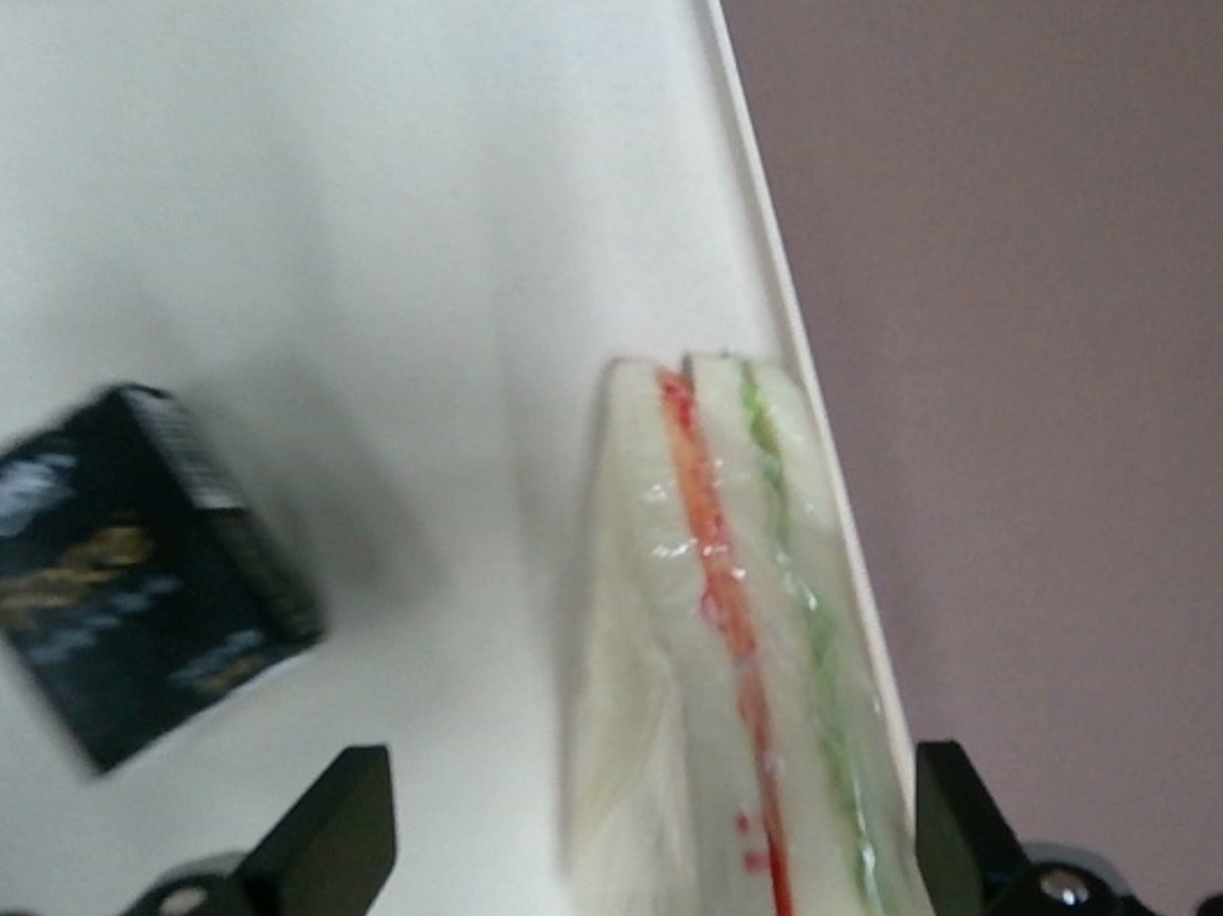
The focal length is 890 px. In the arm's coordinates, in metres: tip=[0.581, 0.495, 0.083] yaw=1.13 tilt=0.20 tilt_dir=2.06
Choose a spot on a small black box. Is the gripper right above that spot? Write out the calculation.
Small black box: at (139, 575)
Going straight down, the gripper lands at: (647, 656)
Offset right in the picture: about -0.116 m
Offset up in the picture: about 0.028 m
Picture right, in the arm's axes = (cos(yaw), sin(yaw)) = (cos(1.13), sin(1.13)) = (0.427, 0.904)
Picture up, in the arm's axes = (-sin(yaw), cos(yaw)) = (-0.904, 0.427)
Move = offset right * picture right + offset up * picture up = -0.116 * (0.427, 0.904) + 0.028 * (-0.904, 0.427) = (-0.075, -0.093) m
Goal = tip + move = (0.581, 0.495) + (-0.075, -0.093) = (0.506, 0.402) m
Distance to move = sqrt((-0.075)^2 + (-0.093)^2) = 0.119 m
Lined up (within 0.02 m)? 0.119 >= 0.02, so no
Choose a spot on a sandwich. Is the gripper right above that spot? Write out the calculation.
Sandwich: at (746, 654)
Going straight down, the gripper lands at: (647, 656)
Offset right in the picture: about 0.027 m
Offset up in the picture: about -0.001 m
Picture right, in the arm's axes = (cos(yaw), sin(yaw)) = (cos(1.13), sin(1.13)) = (0.427, 0.904)
Picture up, in the arm's axes = (-sin(yaw), cos(yaw)) = (-0.904, 0.427)
Move = offset right * picture right + offset up * picture up = 0.027 * (0.427, 0.904) + (-0.001) * (-0.904, 0.427) = (0.012, 0.024) m
Goal = tip + move = (0.581, 0.495) + (0.012, 0.024) = (0.593, 0.519) m
Distance to move = sqrt(0.012^2 + 0.024^2) = 0.027 m
Lined up (within 0.02 m)? 0.027 >= 0.02, so no
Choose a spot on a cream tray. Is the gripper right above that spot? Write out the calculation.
Cream tray: at (386, 169)
Going straight down, the gripper lands at: (647, 656)
Offset right in the picture: about -0.069 m
Offset up in the picture: about 0.134 m
Picture right, in the arm's axes = (cos(yaw), sin(yaw)) = (cos(1.13), sin(1.13)) = (0.427, 0.904)
Picture up, in the arm's axes = (-sin(yaw), cos(yaw)) = (-0.904, 0.427)
Move = offset right * picture right + offset up * picture up = -0.069 * (0.427, 0.904) + 0.134 * (-0.904, 0.427) = (-0.151, -0.005) m
Goal = tip + move = (0.581, 0.495) + (-0.151, -0.005) = (0.430, 0.490) m
Distance to move = sqrt((-0.151)^2 + (-0.005)^2) = 0.151 m
Lined up (within 0.02 m)? 0.151 >= 0.02, so no
